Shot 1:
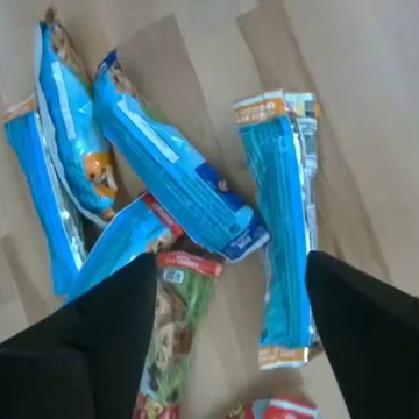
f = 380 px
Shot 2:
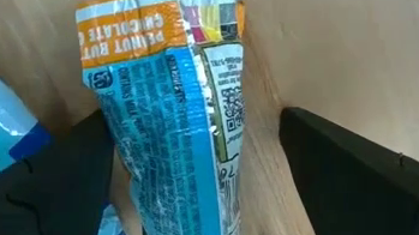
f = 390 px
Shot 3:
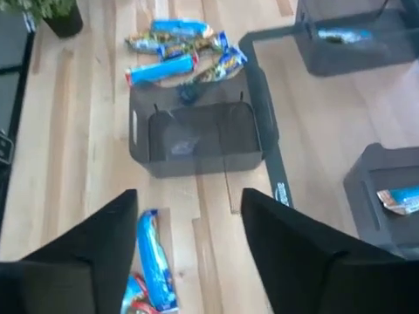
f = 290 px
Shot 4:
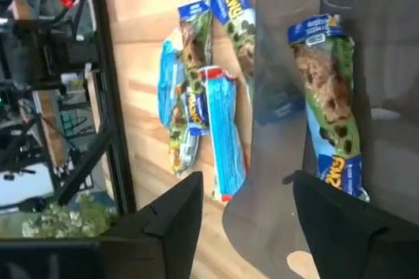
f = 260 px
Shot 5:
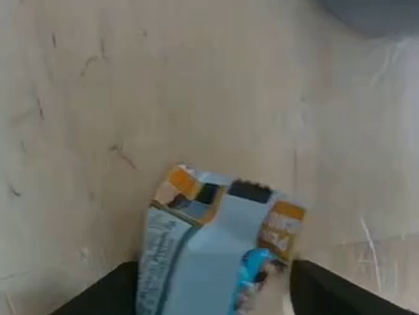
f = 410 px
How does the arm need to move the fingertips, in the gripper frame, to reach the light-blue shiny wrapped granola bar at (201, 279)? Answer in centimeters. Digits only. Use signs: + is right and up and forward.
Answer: [-0.7, +1.3, -2.0]
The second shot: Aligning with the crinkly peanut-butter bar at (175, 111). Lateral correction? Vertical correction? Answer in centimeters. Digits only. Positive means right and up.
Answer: [-1.0, +1.5]
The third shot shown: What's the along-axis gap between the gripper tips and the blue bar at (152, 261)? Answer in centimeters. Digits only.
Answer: 20.8
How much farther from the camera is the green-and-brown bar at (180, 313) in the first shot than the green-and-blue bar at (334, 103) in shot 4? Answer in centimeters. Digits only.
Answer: 5.8
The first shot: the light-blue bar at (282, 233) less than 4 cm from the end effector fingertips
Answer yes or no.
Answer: No
